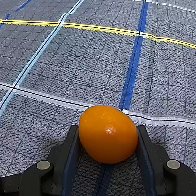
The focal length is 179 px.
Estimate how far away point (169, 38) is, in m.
0.20
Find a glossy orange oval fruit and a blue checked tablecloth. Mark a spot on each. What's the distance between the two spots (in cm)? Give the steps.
Glossy orange oval fruit: pixel (108, 134), depth ≈ 9.4 cm
Blue checked tablecloth: pixel (166, 62), depth ≈ 17.5 cm
Difference across the image ≈ 7.8 cm
Depth difference = 17.5 − 9.4 = 8.1 cm
Distance = √(difference across the image² + depth difference²) = √(7.8² + 8.1²) = 11.2 cm
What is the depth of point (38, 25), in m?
0.22
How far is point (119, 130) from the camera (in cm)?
9.5
